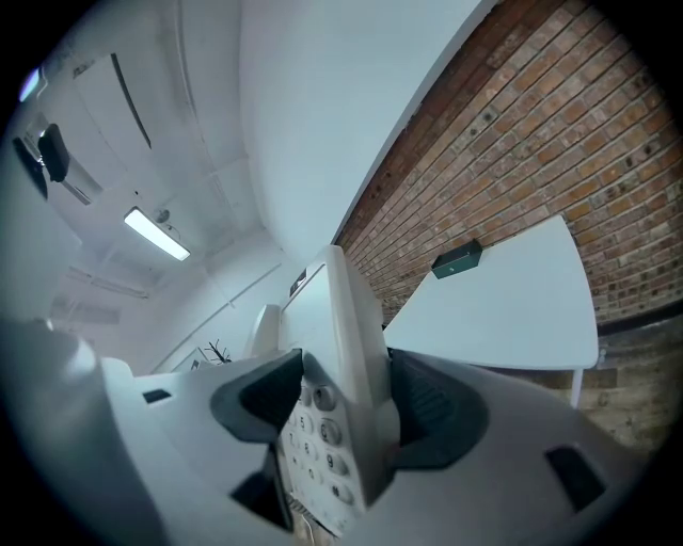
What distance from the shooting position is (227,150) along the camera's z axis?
1358 mm

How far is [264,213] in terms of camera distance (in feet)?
8.612

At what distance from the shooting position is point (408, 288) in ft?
4.278

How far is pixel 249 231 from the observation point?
3.088m

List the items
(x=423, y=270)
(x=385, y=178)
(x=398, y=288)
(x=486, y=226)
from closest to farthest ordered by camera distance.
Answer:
(x=486, y=226), (x=385, y=178), (x=423, y=270), (x=398, y=288)

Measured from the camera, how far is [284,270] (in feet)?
10.340

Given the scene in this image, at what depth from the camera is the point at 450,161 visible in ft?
1.763

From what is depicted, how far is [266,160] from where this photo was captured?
1.371 meters

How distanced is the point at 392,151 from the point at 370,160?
0.151m

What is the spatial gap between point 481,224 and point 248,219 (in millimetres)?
3358

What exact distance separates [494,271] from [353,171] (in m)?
0.819

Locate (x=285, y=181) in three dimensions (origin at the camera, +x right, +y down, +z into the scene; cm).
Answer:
(-56.5, -88.0, 138.4)

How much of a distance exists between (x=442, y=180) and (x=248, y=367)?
2.911ft

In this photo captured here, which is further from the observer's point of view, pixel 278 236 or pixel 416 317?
pixel 278 236

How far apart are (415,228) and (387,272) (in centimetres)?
55.3

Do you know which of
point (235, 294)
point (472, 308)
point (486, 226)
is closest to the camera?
point (472, 308)

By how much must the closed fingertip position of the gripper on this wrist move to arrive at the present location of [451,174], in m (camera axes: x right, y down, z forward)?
(0.483, -0.490, 0.464)

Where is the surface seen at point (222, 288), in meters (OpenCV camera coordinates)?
(-2.341, 0.296, 2.674)

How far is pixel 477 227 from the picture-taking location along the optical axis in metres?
0.622

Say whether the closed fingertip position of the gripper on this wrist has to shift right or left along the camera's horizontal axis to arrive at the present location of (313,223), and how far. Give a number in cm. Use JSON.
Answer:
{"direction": "left", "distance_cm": 29.5}

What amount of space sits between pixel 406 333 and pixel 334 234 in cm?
98.7

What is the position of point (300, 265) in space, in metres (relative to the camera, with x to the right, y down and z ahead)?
(-0.815, -0.151, 2.943)

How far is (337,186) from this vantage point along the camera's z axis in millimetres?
954

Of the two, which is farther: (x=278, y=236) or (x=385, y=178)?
(x=278, y=236)

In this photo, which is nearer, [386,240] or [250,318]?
[386,240]

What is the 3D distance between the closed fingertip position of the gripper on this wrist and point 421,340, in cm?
61.0

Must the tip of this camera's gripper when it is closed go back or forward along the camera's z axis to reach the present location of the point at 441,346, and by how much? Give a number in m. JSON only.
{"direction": "forward", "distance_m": 0.376}
